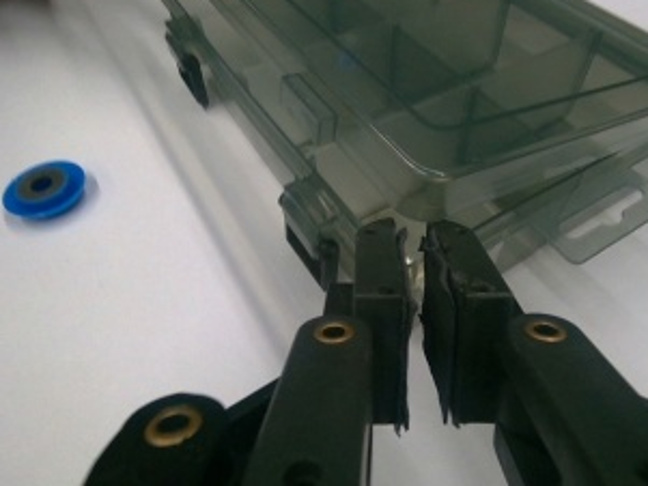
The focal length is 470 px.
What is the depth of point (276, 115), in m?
0.142
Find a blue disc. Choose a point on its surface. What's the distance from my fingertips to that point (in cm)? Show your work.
Where the fingertips would meet: at (406, 255), depth ~ 11.2 cm
Blue disc: at (46, 190), depth ~ 17.4 cm
Ahead = object depth - fingertip depth = 17.4 - 11.2 = 6.2 cm
Right of the fingertips ~ -13.0 cm
Down from the fingertips ~ -2.1 cm
Total distance = sqrt(ahead**2 + right**2 + down**2) = sqrt(6.2**2 + (-13.0)**2 + (-2.1)**2) = 14.6 cm
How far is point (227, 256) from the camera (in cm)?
16.5
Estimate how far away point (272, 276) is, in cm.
16.0
